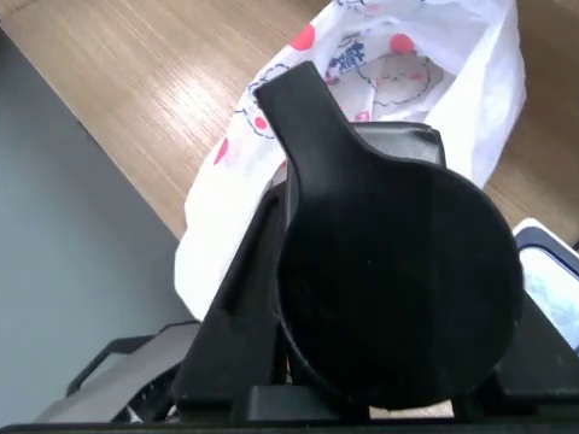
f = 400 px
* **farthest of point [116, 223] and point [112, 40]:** point [116, 223]
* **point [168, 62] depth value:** 44.8 cm
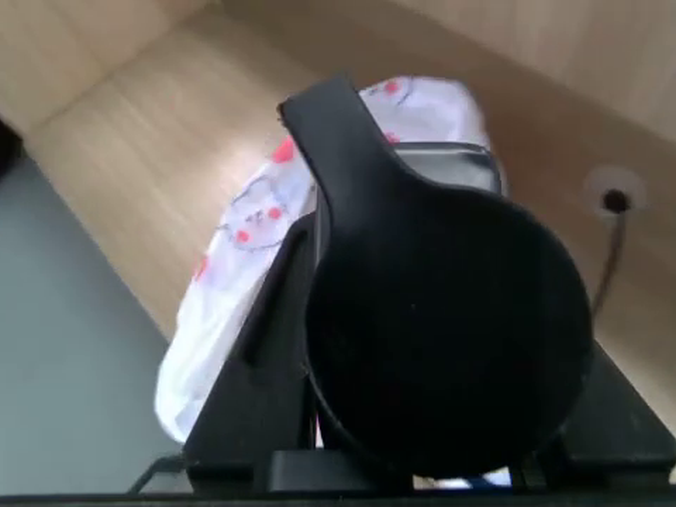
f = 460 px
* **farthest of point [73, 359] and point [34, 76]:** point [73, 359]
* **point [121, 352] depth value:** 121.8 cm
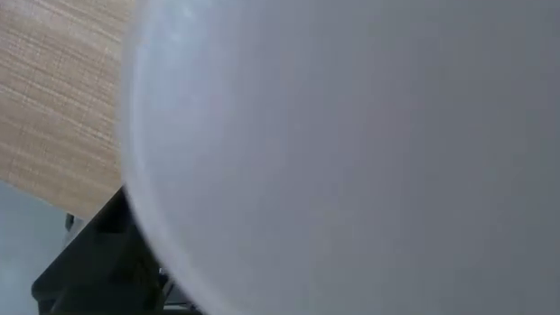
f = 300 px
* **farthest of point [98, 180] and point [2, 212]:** point [2, 212]
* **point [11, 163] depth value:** 21.5 cm
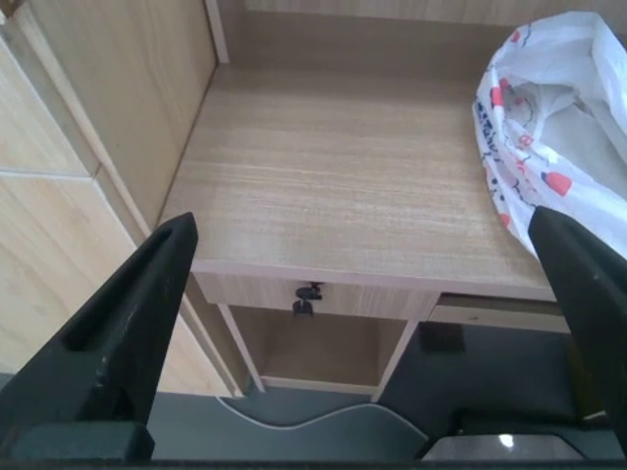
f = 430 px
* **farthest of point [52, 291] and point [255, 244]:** point [52, 291]
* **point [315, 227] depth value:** 45.9 cm
